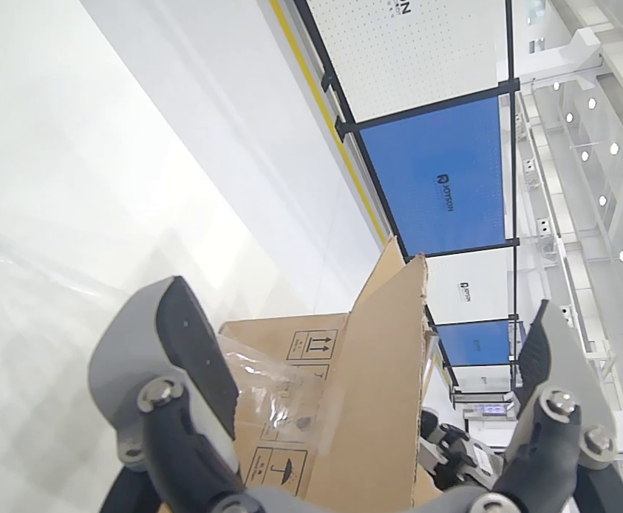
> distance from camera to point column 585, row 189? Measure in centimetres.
roughly 818.8 cm
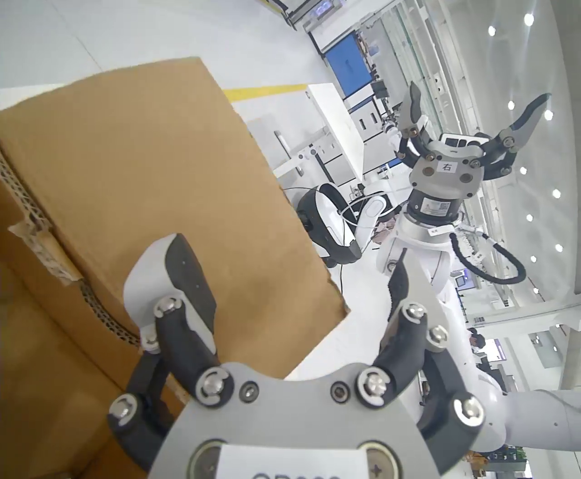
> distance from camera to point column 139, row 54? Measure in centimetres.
roughly 106.8 cm
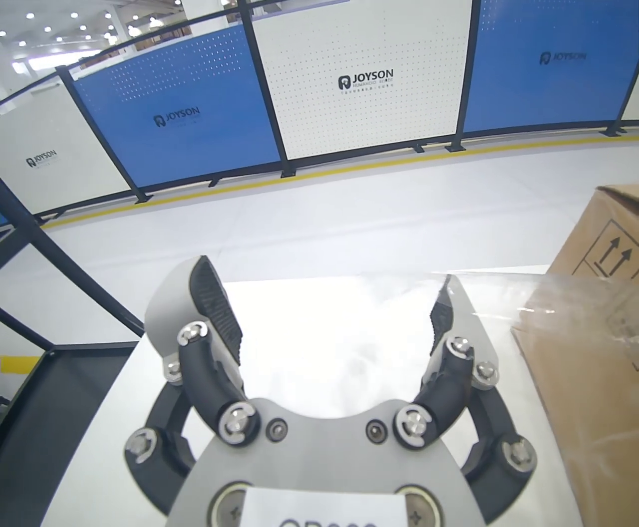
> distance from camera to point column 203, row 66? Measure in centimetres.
roughly 157.1 cm
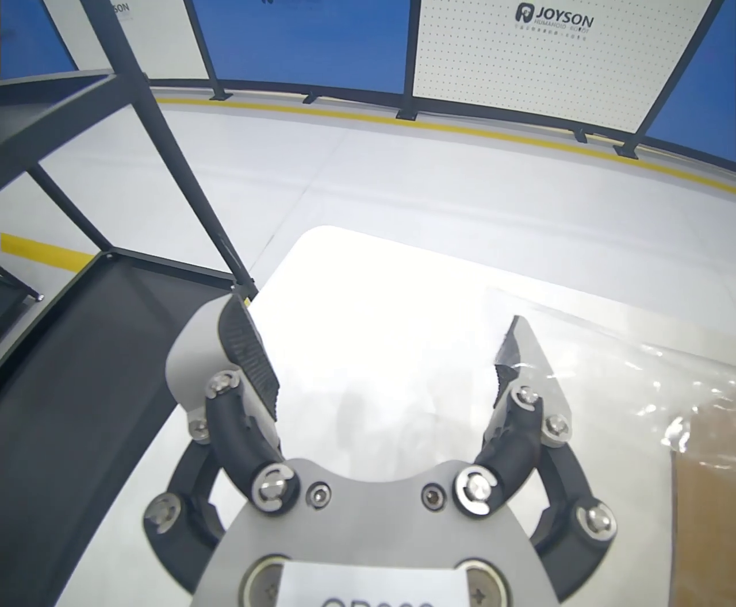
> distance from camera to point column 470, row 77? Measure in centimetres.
roughly 161.4 cm
